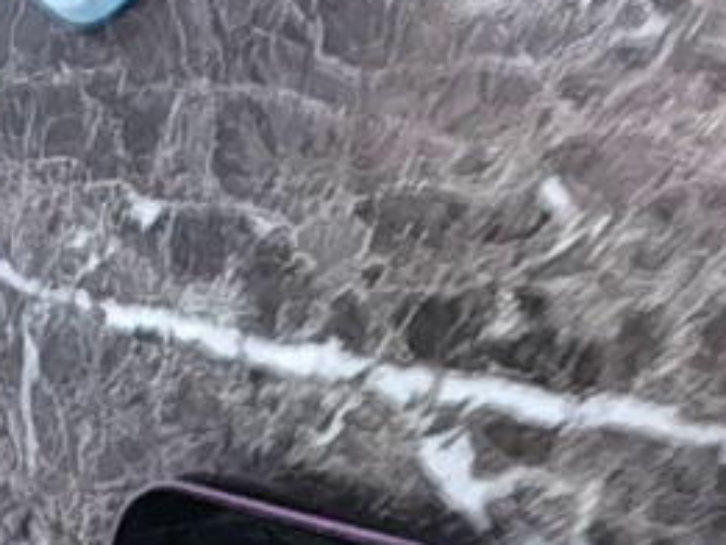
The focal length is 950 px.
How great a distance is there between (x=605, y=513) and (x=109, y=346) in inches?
4.49

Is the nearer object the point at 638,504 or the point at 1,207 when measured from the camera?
the point at 638,504

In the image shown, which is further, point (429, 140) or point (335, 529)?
point (429, 140)

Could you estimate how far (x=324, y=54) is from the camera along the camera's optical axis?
8.32 inches

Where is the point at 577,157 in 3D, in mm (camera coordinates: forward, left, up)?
(180, -41, 23)

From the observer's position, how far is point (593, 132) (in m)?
0.181

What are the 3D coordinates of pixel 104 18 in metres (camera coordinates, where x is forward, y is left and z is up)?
(0.243, 0.069, 0.068)

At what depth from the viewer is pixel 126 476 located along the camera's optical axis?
0.197 metres

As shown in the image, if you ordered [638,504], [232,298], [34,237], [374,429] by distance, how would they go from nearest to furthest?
[638,504]
[374,429]
[232,298]
[34,237]

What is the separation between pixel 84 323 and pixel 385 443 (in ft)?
0.264

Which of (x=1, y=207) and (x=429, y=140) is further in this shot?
(x=1, y=207)

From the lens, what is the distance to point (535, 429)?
0.547 feet

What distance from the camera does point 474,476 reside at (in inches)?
6.62

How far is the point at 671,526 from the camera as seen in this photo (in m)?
0.152

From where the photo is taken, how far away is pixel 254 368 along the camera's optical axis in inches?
7.58

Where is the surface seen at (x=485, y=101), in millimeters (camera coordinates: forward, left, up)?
(192, -25, 35)

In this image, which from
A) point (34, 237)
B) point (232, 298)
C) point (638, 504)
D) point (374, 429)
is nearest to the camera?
point (638, 504)

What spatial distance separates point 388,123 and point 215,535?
0.298 feet

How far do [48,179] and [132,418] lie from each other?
7.0cm

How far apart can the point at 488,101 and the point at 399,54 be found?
0.025m

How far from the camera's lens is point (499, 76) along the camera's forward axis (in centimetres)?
19.3

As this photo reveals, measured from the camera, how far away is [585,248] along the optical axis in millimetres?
174
